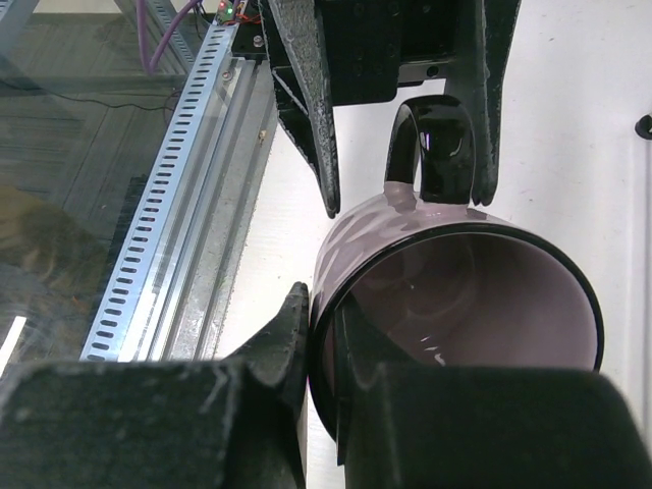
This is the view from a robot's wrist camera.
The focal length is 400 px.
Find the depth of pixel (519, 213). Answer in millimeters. ~348 millimeters
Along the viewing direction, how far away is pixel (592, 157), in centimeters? ~35.7 centimeters
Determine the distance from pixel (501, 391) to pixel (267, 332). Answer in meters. ~0.071 meters
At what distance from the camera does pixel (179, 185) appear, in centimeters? ~41.8 centimeters
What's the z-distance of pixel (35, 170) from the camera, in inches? ~21.6 inches
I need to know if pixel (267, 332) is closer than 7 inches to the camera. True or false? true
